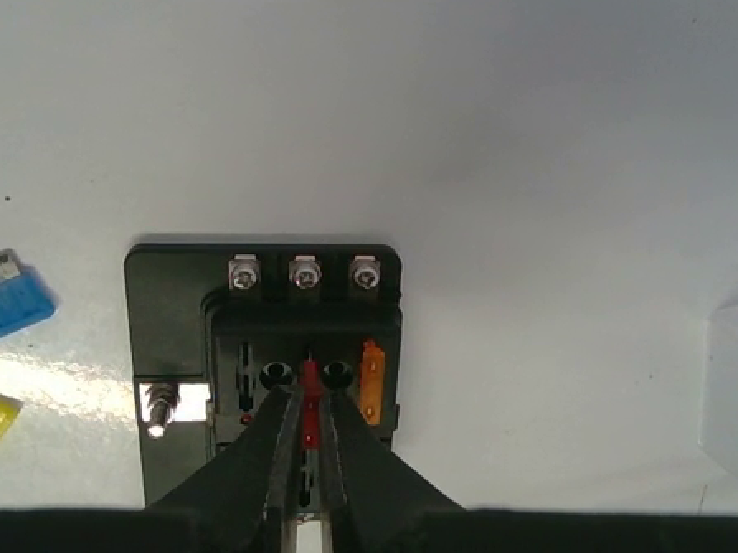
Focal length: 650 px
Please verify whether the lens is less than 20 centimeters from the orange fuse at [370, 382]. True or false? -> True.
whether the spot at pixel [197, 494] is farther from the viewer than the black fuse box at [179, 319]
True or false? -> False.
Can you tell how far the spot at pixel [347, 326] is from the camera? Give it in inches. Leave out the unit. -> 6
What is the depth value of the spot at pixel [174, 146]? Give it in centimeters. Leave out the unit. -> 15
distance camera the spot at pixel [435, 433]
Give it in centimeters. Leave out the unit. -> 19
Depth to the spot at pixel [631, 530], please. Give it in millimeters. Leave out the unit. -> 33
